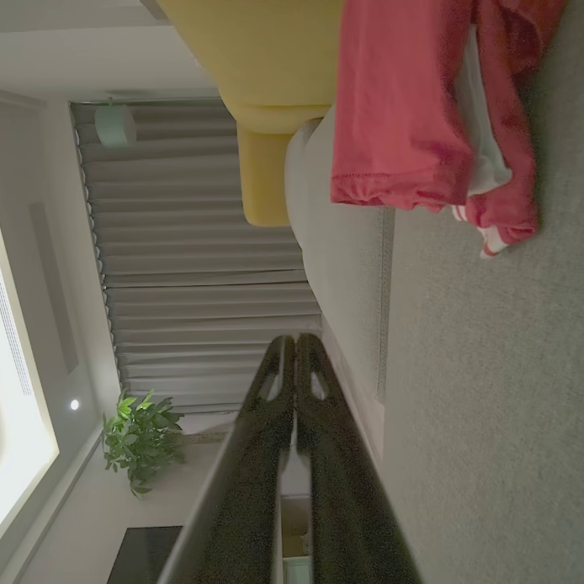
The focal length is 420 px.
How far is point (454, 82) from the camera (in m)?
0.16
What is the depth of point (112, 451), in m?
3.36
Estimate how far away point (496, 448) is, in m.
0.20
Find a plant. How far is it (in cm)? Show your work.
Position in the image: (140, 438)
Opposite edges: (106, 469), (173, 412)
Size in the image = √((173 - 106)² + (469 - 412)²) = 88 px
Physical size ≈ 71.4 cm
Depth = focal length × physical size / size in the image = 420 × 71.4 / 88 = 340.8 cm
